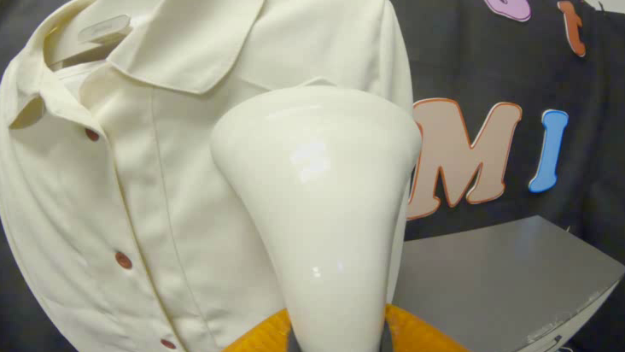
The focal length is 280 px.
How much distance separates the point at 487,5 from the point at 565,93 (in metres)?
0.416

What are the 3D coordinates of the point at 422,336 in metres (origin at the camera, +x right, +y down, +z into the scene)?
(0.043, 0.075, 0.090)

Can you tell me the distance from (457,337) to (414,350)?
0.255 metres

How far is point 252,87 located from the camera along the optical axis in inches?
5.74

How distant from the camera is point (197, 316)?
0.174 meters

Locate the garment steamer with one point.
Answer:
(324, 212)

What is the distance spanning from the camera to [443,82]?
0.513 metres

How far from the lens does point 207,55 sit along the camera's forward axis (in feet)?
0.446

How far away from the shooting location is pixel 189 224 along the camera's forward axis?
15.9 cm

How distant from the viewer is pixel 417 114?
0.521m

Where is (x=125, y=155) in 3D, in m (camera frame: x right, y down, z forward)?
(-0.114, -0.016, 0.142)

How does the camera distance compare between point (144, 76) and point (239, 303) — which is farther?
point (239, 303)

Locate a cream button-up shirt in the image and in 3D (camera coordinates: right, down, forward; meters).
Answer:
(131, 152), at (-0.109, -0.017, 0.143)

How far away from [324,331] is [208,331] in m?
0.140

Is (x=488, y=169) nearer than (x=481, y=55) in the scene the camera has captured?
No

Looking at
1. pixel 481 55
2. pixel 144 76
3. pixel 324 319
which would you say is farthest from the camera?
pixel 481 55

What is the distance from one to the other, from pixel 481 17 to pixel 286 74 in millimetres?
638

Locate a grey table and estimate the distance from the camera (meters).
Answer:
(516,280), 0.324 meters

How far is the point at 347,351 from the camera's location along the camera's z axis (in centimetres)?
9.1

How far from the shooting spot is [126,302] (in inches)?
6.57
